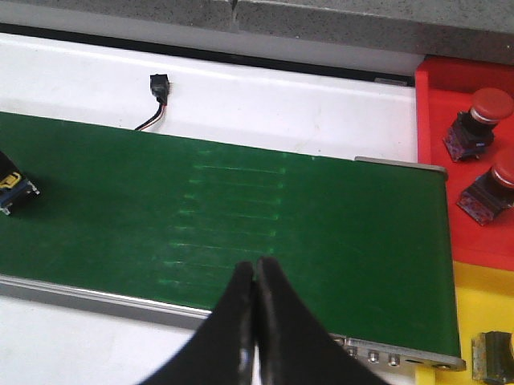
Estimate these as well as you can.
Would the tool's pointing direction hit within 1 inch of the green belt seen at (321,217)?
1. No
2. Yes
1
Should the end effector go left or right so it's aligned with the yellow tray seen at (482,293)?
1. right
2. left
1
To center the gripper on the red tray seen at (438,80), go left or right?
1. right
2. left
1
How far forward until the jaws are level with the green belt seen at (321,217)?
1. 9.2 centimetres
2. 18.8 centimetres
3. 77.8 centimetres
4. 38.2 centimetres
2
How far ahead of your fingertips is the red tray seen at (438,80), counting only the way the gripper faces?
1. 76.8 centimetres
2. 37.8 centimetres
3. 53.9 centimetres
2
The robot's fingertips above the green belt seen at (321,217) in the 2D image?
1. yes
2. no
2
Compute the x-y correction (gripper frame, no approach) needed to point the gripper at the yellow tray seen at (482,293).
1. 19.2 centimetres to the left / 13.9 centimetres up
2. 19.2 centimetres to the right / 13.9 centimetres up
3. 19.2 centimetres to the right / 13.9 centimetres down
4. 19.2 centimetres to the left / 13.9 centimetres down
3
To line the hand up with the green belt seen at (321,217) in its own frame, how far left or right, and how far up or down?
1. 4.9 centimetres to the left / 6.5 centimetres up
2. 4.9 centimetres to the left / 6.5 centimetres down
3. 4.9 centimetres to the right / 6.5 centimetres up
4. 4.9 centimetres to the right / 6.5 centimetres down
4
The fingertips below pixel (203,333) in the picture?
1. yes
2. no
2
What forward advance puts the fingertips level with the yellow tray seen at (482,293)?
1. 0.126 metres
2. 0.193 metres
2
